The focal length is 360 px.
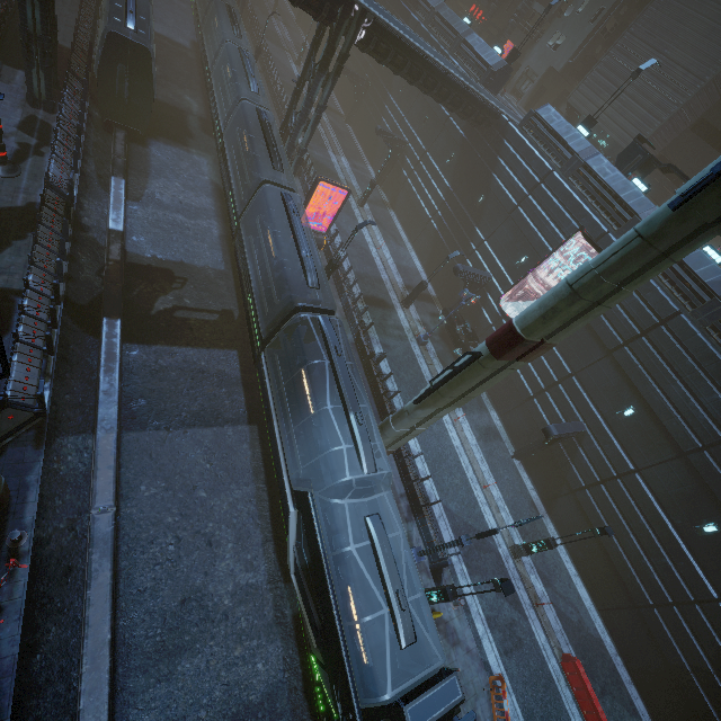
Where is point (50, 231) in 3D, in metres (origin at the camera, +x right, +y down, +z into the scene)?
(-13.14, -5.46, 15.27)

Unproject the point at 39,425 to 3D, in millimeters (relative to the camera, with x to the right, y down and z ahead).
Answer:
(-10551, 2132, 11867)

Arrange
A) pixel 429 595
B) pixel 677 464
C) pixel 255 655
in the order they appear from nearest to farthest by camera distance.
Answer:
pixel 255 655 < pixel 429 595 < pixel 677 464

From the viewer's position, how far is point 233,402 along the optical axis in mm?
17078

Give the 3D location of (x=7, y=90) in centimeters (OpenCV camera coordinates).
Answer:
(-1861, -1422, 1900)

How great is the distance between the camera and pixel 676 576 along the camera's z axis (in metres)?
17.6

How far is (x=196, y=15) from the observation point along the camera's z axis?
112 ft

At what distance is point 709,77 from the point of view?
84.8ft

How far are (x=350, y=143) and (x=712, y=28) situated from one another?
99.3 ft

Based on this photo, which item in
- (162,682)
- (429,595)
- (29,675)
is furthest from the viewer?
(429,595)

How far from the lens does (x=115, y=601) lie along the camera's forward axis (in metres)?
11.3

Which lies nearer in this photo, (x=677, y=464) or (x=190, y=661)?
(x=190, y=661)

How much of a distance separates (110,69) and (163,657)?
27865 mm

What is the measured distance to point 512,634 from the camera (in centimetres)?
1669

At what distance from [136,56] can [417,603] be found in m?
29.2

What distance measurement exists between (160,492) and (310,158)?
3097 centimetres

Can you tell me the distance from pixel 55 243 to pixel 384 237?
77.3 feet

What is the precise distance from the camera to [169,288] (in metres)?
18.7

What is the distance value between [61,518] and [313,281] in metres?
11.9

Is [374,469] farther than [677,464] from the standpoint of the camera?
No

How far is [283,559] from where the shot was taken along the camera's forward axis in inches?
569

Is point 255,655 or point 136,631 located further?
point 255,655

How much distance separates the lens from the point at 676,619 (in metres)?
17.5
